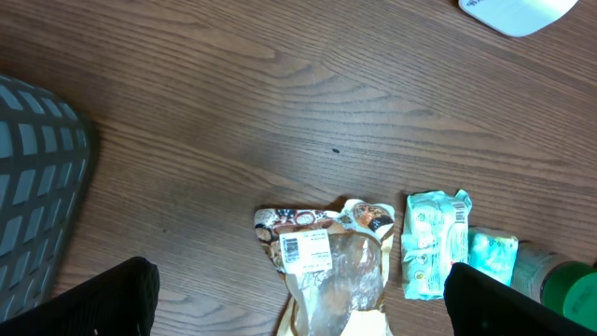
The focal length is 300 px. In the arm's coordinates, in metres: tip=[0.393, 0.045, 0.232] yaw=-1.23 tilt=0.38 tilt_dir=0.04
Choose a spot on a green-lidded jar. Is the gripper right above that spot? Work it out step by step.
Green-lidded jar: at (554, 279)
Where the gripper would land: (273, 178)
Offset right in the image: about 0.280 m
Offset up in the image: about -0.095 m
Image right, in the arm's axes = (cos(yaw), sin(yaw)) = (cos(-1.23), sin(-1.23)) = (0.334, -0.942)
Image up, in the arm's axes = (-sin(yaw), cos(yaw)) = (0.942, 0.334)
Move = offset right * image right + offset up * image up = 0.280 * (0.334, -0.942) + (-0.095) * (0.942, 0.334) = (0.004, -0.295) m
New position = tip + move = (0.393, 0.045) + (0.004, -0.295) = (0.397, -0.250) m
Distance to move = sqrt(0.004^2 + (-0.295)^2) = 0.295 m
Lined up (within 0.02 m)? 0.295 >= 0.02, so no
